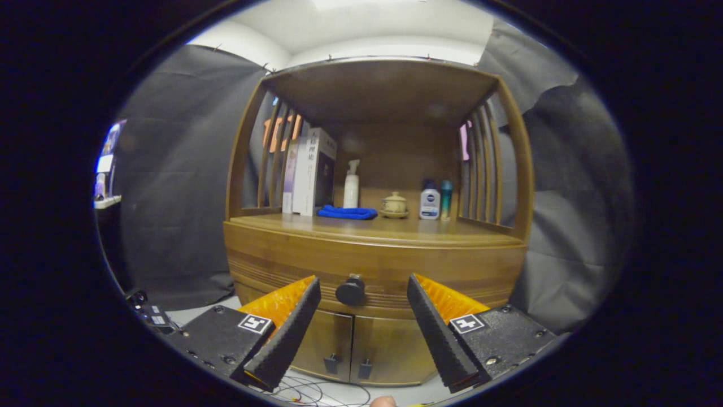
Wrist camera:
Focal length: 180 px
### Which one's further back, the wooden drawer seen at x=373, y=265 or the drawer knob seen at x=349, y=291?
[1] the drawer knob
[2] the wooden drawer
2

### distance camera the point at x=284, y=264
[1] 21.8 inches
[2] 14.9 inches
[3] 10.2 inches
3

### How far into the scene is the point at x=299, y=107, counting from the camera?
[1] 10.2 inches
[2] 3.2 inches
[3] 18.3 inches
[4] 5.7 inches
3

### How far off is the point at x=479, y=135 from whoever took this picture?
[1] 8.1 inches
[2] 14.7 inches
2

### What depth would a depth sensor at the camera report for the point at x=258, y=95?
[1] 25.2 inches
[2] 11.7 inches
2

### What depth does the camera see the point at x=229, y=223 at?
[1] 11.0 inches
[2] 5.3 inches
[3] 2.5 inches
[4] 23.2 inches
1

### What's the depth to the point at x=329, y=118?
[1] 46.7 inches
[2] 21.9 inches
2

